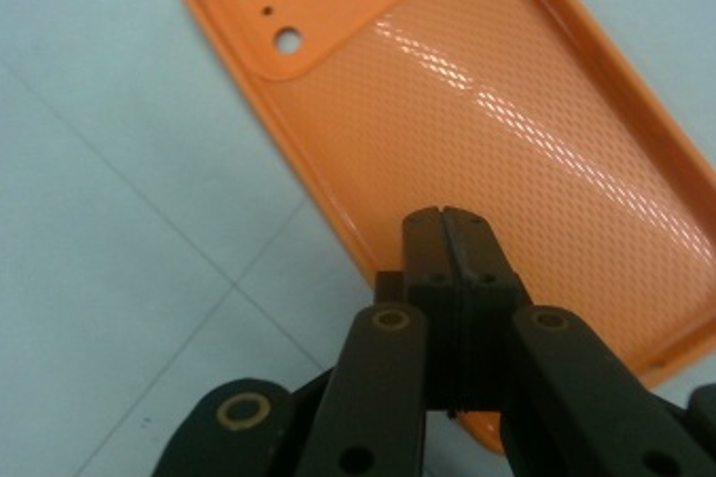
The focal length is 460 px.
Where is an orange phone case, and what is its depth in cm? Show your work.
Pixel: (503, 130)
Opposite edges: (342, 242), (604, 34)
Apparent size = √((604 - 342)² + (242 - 34)²) = 335 px
True size ≈ 8.2 cm
Distance = focal length × true size / apparent size = 460 × 8.2 / 335 = 11.3 cm
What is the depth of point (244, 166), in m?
0.125
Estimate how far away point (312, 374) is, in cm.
11.7
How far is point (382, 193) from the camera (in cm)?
11.8
